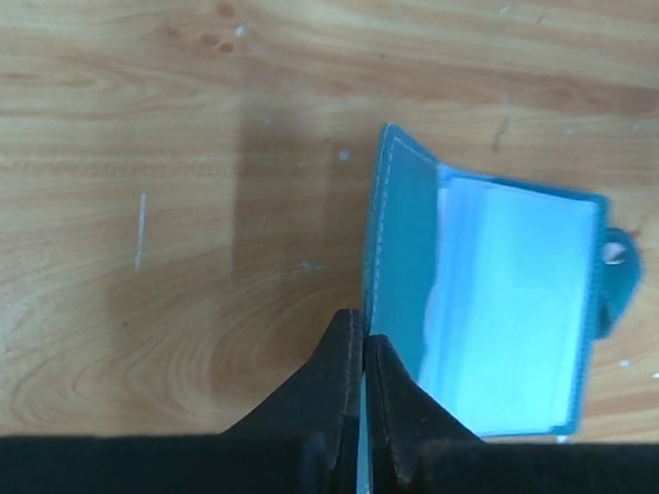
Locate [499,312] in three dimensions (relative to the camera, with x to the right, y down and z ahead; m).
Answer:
(0.065, 0.025, 0.221)

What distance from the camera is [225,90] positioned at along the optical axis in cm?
18.9

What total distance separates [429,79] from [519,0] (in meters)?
0.05

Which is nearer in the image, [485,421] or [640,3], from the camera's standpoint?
[485,421]

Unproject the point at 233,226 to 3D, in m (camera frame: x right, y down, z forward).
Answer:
(-0.030, -0.006, 0.192)

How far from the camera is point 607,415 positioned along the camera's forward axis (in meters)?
0.26

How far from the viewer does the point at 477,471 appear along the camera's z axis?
33 millimetres

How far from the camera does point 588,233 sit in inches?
9.03

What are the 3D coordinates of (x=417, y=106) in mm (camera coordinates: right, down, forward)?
(32, -51, 214)

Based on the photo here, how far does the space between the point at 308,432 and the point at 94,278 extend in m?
0.12

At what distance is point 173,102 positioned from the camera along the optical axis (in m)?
0.18

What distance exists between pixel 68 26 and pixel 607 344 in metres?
0.24

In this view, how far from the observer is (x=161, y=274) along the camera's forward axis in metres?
0.18

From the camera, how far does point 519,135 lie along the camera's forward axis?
23.2cm

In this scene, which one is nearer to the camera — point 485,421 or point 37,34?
point 37,34

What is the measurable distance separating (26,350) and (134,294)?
3.3cm

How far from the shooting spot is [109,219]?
179mm

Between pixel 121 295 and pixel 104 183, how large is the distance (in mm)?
34

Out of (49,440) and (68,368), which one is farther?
(68,368)

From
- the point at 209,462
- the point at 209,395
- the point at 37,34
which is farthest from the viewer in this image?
the point at 209,395

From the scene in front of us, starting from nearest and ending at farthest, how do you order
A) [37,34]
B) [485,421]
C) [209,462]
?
[209,462] → [37,34] → [485,421]

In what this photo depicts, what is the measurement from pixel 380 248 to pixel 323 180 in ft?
0.20

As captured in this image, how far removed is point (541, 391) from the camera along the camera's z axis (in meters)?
0.23
